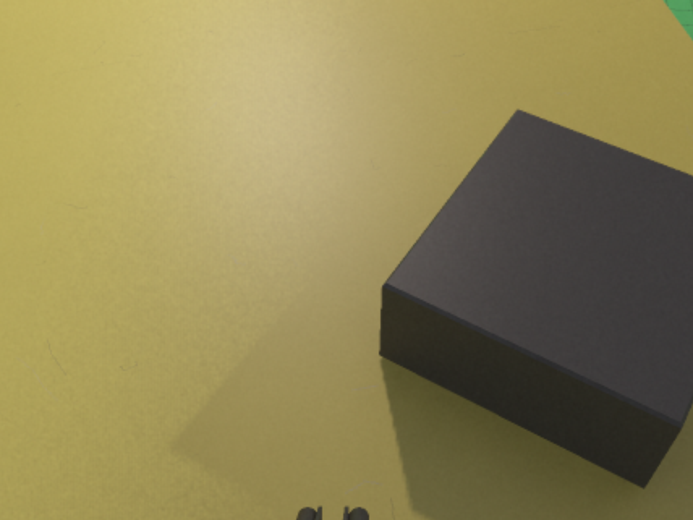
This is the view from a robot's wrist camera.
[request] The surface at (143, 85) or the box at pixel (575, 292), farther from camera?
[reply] The surface at (143, 85) is further.
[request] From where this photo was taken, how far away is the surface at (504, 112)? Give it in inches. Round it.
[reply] Roughly 11 inches from the viewpoint.
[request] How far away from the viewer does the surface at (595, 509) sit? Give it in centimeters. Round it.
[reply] The surface at (595, 509) sits about 19 centimeters away.
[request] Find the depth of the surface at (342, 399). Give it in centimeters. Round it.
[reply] Approximately 21 centimeters.
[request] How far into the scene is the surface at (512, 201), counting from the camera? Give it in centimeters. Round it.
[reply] 21 centimeters, roughly.
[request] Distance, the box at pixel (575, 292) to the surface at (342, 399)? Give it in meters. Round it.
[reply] Roughly 0.06 meters.
